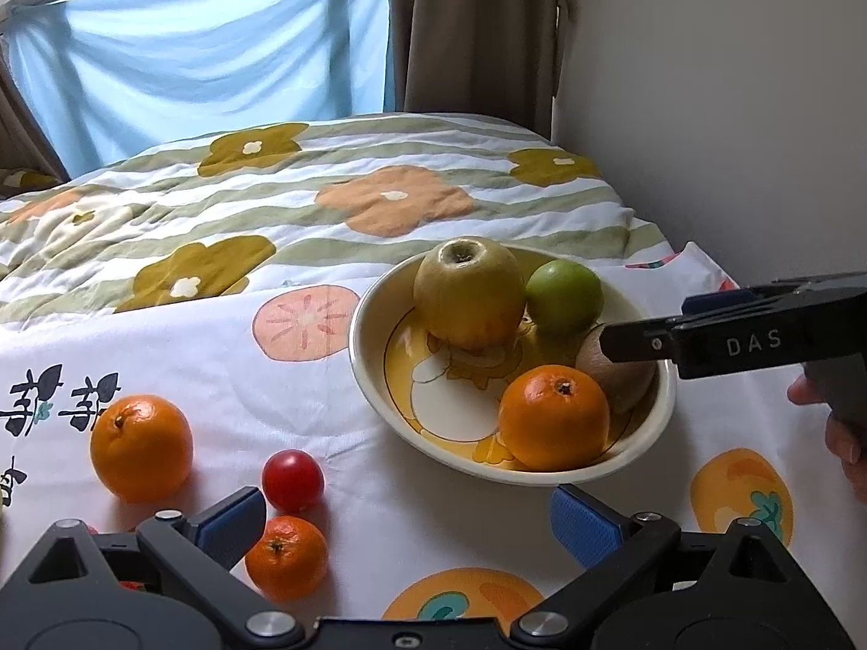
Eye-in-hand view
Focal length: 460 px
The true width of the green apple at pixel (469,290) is 7.0 centimetres.
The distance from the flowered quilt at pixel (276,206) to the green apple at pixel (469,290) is 66.9 centimetres.
